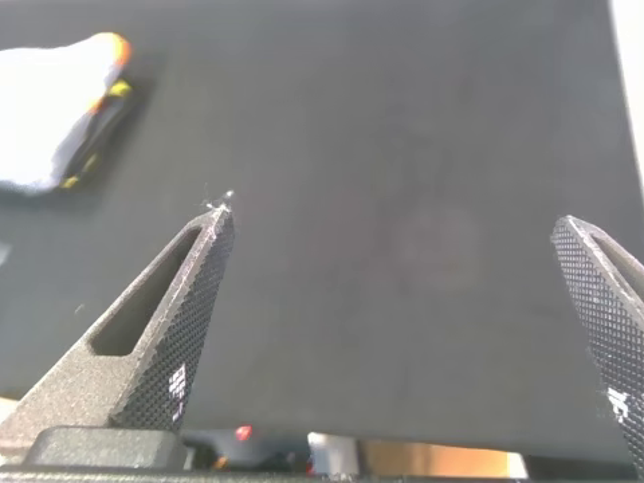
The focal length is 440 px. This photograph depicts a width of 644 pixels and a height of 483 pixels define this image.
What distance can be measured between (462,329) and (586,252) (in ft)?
1.081

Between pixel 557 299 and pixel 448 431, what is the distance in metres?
0.165

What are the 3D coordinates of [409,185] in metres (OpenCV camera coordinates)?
(0.100, -0.062, 0.484)

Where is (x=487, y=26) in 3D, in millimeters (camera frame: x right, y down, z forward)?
(220, -285, 560)

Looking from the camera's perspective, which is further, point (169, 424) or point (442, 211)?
point (442, 211)

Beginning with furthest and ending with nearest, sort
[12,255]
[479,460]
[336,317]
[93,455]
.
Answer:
[12,255] > [336,317] > [479,460] > [93,455]

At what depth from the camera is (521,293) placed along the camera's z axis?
16.45 inches

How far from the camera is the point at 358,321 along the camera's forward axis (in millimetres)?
438

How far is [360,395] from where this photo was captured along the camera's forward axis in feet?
1.352

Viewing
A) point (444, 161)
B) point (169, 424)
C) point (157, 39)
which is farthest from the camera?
point (157, 39)

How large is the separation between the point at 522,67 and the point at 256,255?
397 millimetres

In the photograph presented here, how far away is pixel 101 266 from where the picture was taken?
1.704 ft

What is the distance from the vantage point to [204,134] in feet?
1.853

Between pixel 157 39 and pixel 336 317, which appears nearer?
pixel 336 317

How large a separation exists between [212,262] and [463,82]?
504 mm

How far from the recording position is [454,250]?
1.467 ft

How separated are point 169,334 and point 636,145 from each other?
0.538 m

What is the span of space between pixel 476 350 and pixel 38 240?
52.1 cm

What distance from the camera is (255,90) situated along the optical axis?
579 millimetres

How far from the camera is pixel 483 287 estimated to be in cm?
42.7

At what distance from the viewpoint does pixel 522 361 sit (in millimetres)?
395

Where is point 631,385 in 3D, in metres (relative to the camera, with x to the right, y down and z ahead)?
(0.067, 0.031, 0.088)

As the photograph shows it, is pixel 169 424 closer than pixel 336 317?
Yes
